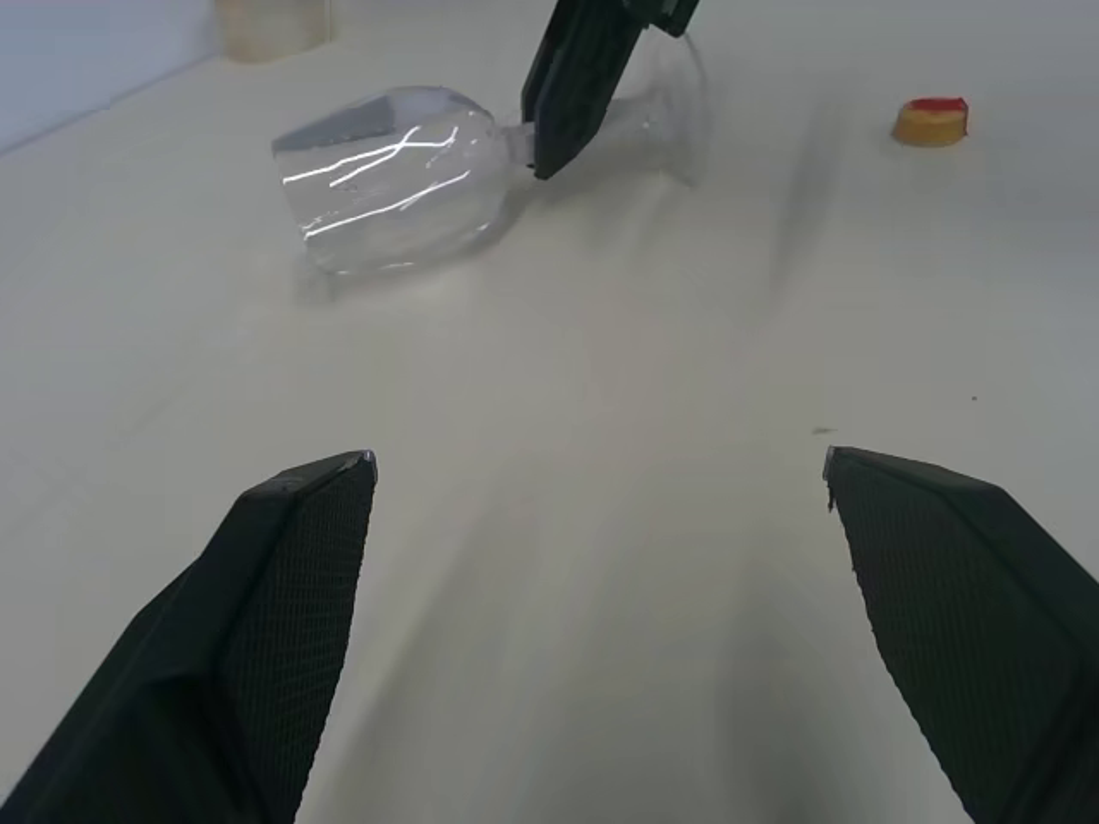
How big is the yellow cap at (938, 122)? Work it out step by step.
Physical span ≈ 3.1 cm
Edge pixels: (897, 122), (967, 122)
Span in pixels = 967 - 897 = 70 px
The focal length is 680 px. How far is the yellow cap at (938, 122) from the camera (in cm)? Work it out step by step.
Distance from the camera = focal length · physical span / span in pixels = 680 · 3.1 / 70 = 30.1 cm
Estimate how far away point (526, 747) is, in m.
0.145
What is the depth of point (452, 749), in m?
0.146
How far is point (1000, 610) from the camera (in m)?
0.065
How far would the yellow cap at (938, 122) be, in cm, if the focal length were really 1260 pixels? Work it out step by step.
Distance from the camera = focal length · physical span / span in pixels = 1260 · 3.1 / 70 = 55.8 cm
